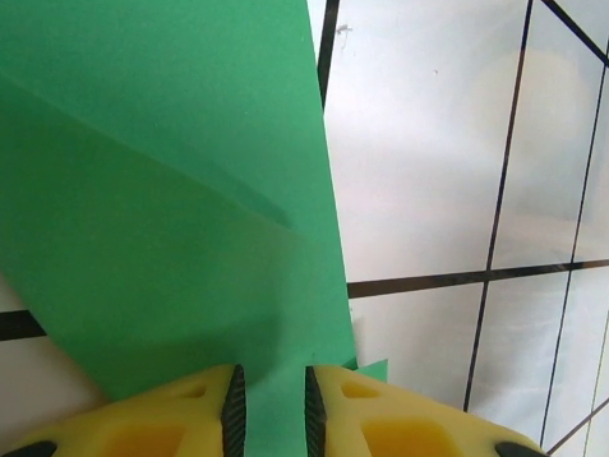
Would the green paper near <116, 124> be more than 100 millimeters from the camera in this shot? no
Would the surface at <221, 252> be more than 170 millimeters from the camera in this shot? no
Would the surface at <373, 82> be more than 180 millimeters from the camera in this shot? no
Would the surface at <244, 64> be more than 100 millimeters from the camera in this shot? no
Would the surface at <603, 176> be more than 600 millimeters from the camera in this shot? no
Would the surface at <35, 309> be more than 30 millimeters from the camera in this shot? yes
